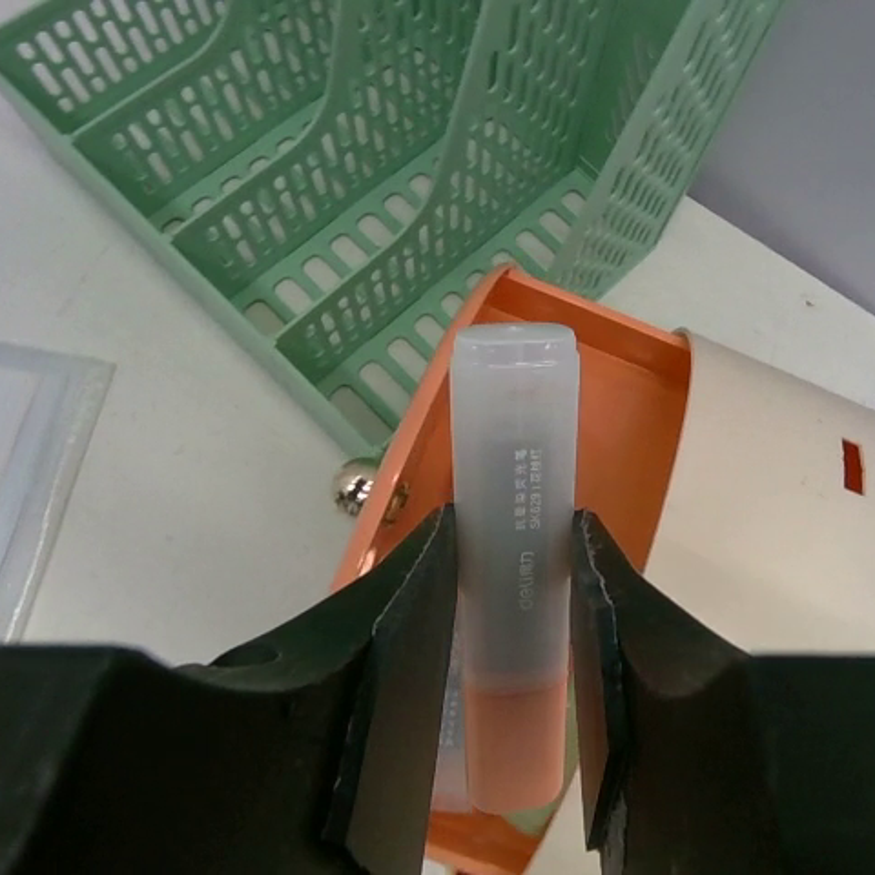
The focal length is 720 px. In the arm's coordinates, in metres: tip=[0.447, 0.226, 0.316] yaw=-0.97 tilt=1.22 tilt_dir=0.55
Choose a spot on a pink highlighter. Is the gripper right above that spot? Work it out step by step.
Pink highlighter: pixel (514, 369)
Where the gripper would land: (515, 527)
Error right in the picture ≈ -0.002 m
Error up in the picture ≈ 0.025 m
Picture right, in the arm's axes = (cos(yaw), sin(yaw)) = (cos(-0.97), sin(-0.97)) = (0.565, -0.825)
Picture up, in the arm's axes = (-sin(yaw), cos(yaw)) = (0.825, 0.565)
Move = error right · picture right + error up · picture up = -0.002 · (0.565, -0.825) + 0.025 · (0.825, 0.565) = (0.019, 0.016) m
Goal = tip + move = (0.447, 0.226) + (0.019, 0.016) = (0.466, 0.242) m
Length of the move = √(0.019² + 0.016²) = 0.025 m
Lined up (within 0.02 m)? 0.025 ≥ 0.02, so no
